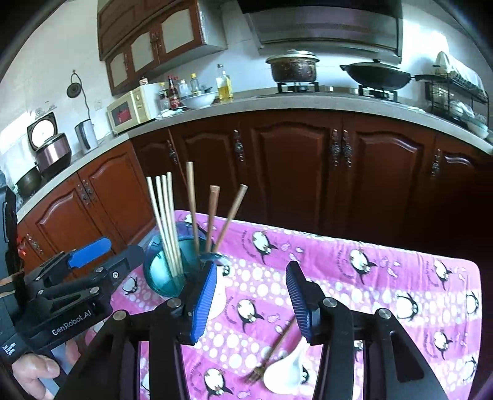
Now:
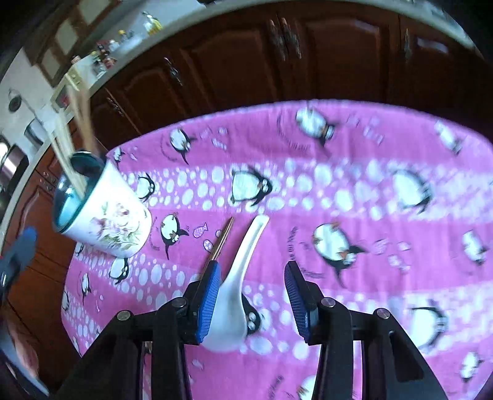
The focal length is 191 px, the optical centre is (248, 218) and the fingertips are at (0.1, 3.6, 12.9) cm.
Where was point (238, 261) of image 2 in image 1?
[301, 344]
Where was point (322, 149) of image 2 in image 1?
[360, 279]
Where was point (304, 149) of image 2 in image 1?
[349, 277]
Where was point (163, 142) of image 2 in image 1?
[245, 237]
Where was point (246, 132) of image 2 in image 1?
[315, 256]
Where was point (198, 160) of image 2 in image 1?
[274, 264]
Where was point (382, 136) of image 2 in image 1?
[397, 274]
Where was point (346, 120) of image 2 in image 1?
[380, 261]
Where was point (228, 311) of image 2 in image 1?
[290, 371]
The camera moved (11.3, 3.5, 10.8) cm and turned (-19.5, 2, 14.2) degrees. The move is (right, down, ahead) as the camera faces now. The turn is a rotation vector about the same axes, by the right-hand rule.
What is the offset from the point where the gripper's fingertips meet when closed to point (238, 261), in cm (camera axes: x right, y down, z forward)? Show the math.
In image 1: (301, 344)
Lens distortion: too large to triangulate
Estimated depth ≈ 17.2 cm
Right of the camera = (x - centre x) · depth / focal length = (238 - 248) · 17.2 / 191 = -0.9 cm
Down from the camera = (y - centre y) · depth / focal length = (261 - 218) · 17.2 / 191 = 3.9 cm
From the fingertips = (right, down, depth) - fingertips = (-0.9, 3.9, 17.2) - (0.1, 3.6, 12.9) = (-1.0, 0.3, 4.3) cm
Between the fingers? no
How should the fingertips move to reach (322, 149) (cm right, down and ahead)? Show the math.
In image 1: (360, 279)
Lens distortion: too large to triangulate
Estimated depth ≈ 19.0 cm
Right of the camera ≈ 8.2 cm
Down from the camera ≈ -7.7 cm
From the fingertips = (right, down, depth) - fingertips = (8.2, -7.7, 19.0) - (0.1, 3.6, 12.9) = (8.1, -11.3, 6.1) cm
Between the fingers? no
